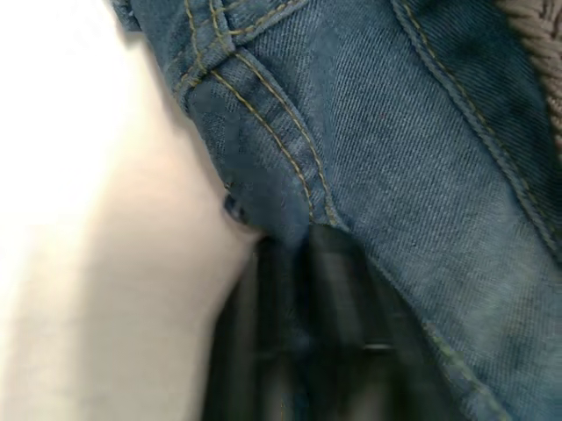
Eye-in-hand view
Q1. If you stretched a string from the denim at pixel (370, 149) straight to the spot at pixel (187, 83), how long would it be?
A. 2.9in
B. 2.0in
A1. B.

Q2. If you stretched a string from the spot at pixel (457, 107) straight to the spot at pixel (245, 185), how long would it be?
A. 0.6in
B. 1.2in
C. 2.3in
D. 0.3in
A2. C.

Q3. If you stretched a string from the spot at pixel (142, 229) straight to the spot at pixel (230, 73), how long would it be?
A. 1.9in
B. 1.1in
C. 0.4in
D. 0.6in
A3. A.

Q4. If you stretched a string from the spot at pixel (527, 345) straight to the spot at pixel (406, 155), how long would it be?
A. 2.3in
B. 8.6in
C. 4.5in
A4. A.

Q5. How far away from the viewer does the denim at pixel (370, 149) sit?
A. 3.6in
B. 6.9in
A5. A.

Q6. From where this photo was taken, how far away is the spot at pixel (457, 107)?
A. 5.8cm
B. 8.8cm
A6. B.

